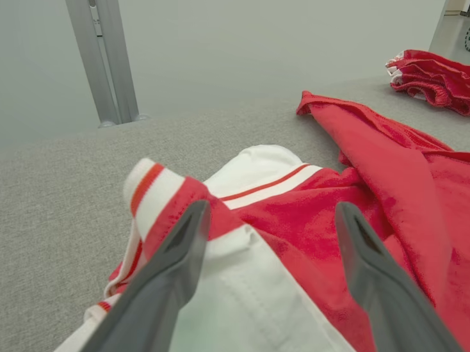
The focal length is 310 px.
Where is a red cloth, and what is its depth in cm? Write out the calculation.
Location: (452, 82)
Endpoints: (454, 110), (467, 65)
Apparent size = √((467 − 454)² + (110 − 65)²) = 47 px
Real size ≈ 5.9 cm
Depth = focal length × real size ÷ apparent size = 310 × 5.9 ÷ 47 = 38.9 cm
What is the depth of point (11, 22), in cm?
46.5
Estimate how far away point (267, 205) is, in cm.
21.3
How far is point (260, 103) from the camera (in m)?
0.42
